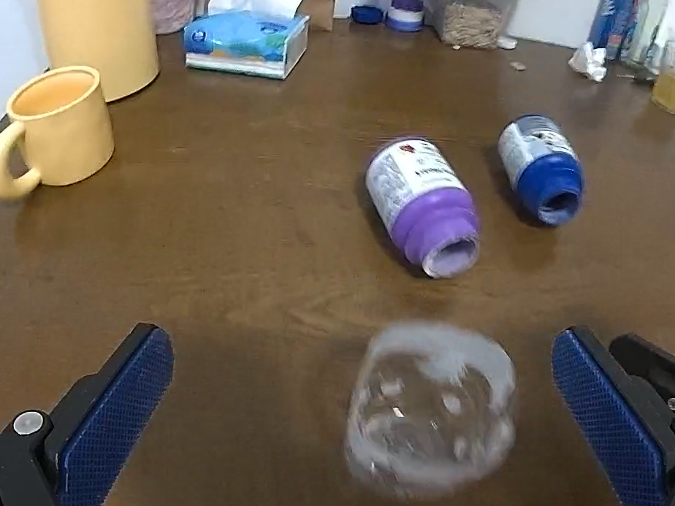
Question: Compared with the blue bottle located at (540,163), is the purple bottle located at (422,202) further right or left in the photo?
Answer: left

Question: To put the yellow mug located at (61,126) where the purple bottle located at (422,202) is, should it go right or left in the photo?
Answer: right

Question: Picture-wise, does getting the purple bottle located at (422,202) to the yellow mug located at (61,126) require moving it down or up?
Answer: up

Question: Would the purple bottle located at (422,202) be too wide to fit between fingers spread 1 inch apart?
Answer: yes

